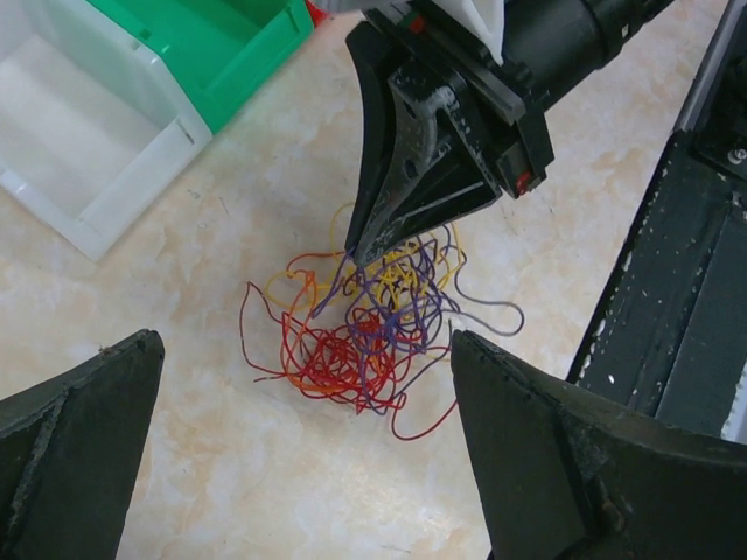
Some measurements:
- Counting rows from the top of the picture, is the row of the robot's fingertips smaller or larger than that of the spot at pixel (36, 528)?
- Smaller.
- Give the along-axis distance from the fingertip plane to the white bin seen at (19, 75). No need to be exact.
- 11 inches.
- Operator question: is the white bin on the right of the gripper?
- No.
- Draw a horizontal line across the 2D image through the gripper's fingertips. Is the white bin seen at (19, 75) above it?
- Yes.
